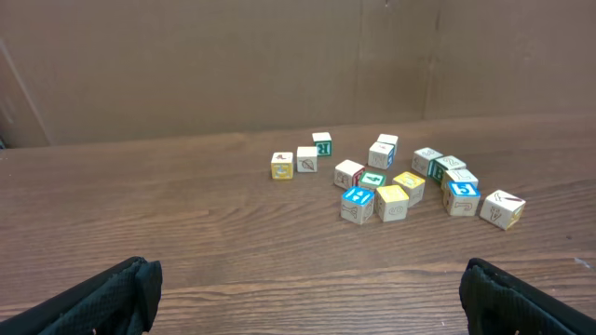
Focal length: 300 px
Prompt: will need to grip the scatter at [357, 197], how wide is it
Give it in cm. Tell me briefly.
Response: From the image, the width of the scatter at [357, 197] is estimated at 3.8 cm.

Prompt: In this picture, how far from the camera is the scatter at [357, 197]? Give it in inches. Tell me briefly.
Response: From the lens, the scatter at [357, 197] is about 14.1 in away.

